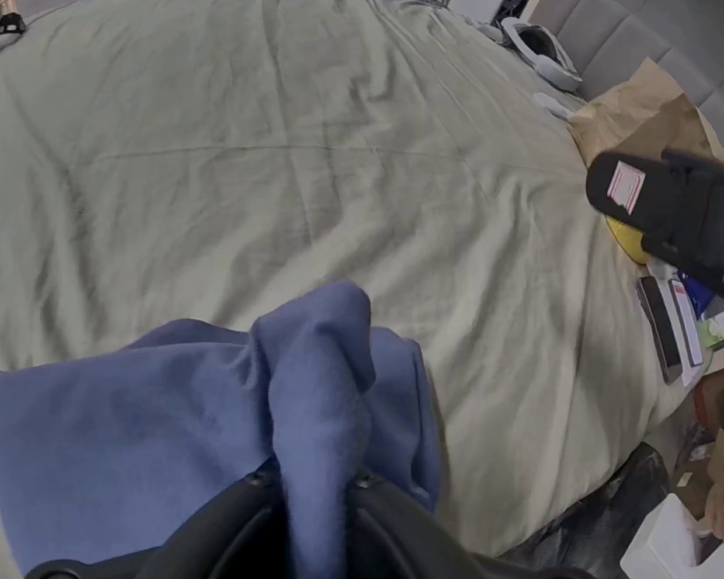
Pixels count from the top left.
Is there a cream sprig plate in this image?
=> no
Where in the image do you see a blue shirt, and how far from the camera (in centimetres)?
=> (145, 431), 12.9 cm
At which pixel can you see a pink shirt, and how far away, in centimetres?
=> I can't find the pink shirt in this picture.
